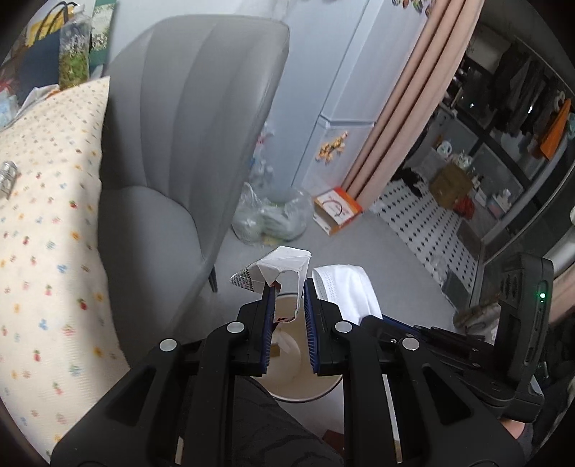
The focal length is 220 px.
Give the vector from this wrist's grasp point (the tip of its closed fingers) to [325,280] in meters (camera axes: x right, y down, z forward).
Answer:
(0.034, 0.009, 0.057)

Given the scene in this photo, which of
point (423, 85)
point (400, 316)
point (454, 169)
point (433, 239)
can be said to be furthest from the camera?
point (454, 169)

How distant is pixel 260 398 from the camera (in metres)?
0.237

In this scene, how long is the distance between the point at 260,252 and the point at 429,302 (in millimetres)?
1070

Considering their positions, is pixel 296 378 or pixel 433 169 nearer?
pixel 296 378

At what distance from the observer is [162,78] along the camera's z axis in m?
0.345

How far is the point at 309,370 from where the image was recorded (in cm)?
52.8

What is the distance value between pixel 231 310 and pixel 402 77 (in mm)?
1345

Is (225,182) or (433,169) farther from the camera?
(433,169)

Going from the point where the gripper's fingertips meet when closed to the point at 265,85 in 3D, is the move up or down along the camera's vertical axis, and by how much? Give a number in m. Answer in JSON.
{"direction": "up", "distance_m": 0.240}

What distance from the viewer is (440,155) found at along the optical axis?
2077mm

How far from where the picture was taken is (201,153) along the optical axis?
388 millimetres

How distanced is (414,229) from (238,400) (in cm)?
170.5

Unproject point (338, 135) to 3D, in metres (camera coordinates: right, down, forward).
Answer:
(0.220, -0.409, 0.879)

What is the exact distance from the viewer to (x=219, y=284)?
867mm

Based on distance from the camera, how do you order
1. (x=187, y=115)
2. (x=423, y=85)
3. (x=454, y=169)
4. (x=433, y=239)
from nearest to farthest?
(x=187, y=115)
(x=423, y=85)
(x=433, y=239)
(x=454, y=169)

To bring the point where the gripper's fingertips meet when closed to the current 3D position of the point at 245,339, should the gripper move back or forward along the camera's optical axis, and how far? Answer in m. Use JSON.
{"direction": "back", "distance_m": 0.058}

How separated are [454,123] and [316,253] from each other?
2400mm

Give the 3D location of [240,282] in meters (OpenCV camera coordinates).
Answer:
(-0.029, 0.032, 0.132)

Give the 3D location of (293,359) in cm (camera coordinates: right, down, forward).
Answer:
(1.8, 38.7, 58.0)

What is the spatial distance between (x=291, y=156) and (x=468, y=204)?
7.616ft

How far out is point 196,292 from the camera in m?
0.410

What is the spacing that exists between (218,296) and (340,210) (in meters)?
0.777

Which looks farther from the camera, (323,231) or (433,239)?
(433,239)

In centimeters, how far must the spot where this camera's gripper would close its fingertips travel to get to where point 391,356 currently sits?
7.8

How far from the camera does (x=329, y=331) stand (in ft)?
0.259

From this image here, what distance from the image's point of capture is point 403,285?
114.1 cm
